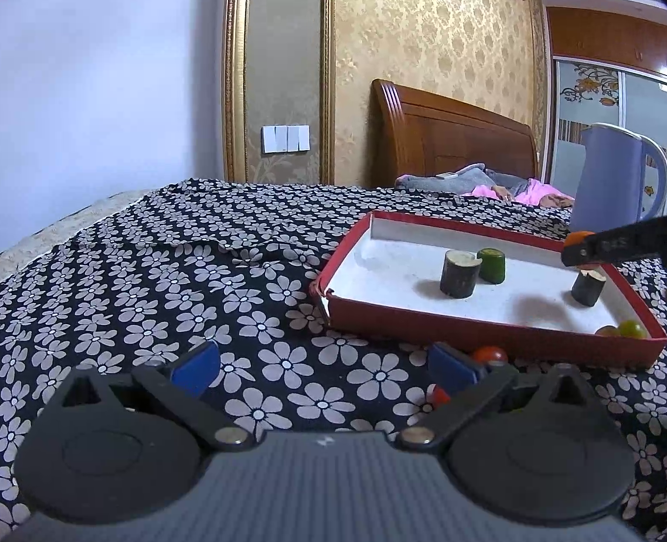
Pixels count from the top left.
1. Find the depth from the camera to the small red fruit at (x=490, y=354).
The camera is 18.0 centimetres from the small red fruit at (x=490, y=354).
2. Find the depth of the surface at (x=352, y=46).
The camera is 101.7 centimetres from the surface at (x=352, y=46).
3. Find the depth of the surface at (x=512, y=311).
The camera is 25.3 centimetres from the surface at (x=512, y=311).
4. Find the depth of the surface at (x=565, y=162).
The camera is 259.3 centimetres from the surface at (x=565, y=162).
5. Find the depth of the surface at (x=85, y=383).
The camera is 7.0 centimetres from the surface at (x=85, y=383).
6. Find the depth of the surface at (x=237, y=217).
The camera is 48.3 centimetres from the surface at (x=237, y=217).
